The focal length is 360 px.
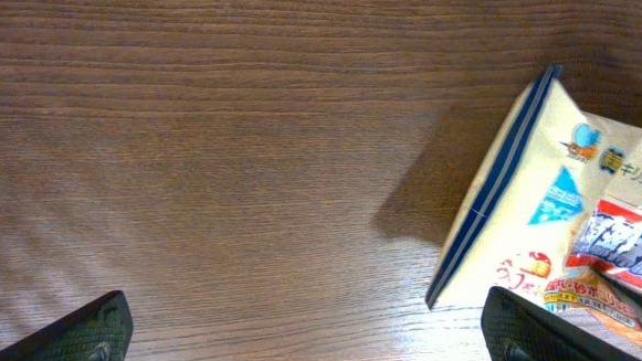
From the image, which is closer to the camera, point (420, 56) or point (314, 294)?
point (420, 56)

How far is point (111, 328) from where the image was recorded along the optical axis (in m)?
0.084

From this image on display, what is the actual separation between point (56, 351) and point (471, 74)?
20.9 cm

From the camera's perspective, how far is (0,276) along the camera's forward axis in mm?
204

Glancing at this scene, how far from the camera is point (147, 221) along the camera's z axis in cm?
20.4

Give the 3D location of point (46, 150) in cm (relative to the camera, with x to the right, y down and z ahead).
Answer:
(-14.6, -1.6, 18.4)

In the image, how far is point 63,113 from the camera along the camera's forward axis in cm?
17.9

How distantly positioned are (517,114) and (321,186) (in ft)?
0.383

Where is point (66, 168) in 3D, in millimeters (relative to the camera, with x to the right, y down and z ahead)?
(-138, -7, 188)

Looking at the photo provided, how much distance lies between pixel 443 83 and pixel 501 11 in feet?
0.149

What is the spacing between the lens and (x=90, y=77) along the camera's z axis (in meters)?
0.175

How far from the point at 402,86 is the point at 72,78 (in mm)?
170

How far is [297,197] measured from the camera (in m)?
0.211

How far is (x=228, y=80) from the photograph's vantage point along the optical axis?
0.604 feet

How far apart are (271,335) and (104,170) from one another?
14.9cm

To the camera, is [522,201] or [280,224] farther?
[280,224]

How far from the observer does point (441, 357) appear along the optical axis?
26.9 cm

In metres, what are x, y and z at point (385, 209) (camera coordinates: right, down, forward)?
(0.039, 0.018, 0.221)

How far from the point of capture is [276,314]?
0.778ft

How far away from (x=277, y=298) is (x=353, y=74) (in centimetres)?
14.7

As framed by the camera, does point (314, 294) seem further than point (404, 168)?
Yes
